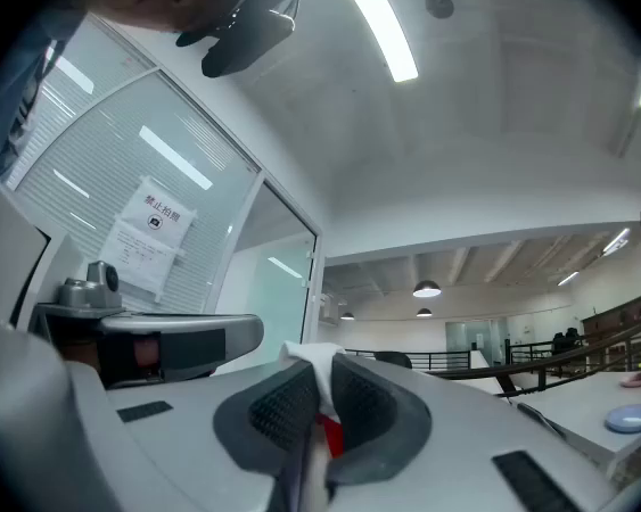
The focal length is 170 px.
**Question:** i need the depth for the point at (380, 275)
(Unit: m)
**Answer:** Roughly 5.531 metres

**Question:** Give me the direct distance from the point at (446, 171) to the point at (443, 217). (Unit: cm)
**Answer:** Roughly 77.3 centimetres

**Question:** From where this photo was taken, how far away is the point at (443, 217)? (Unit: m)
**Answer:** Roughly 1.490 metres

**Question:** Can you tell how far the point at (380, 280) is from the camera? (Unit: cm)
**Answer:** Roughly 578.7 centimetres

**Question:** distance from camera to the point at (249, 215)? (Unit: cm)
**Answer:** Roughly 124.6 centimetres

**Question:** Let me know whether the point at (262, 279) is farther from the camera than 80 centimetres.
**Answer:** Yes

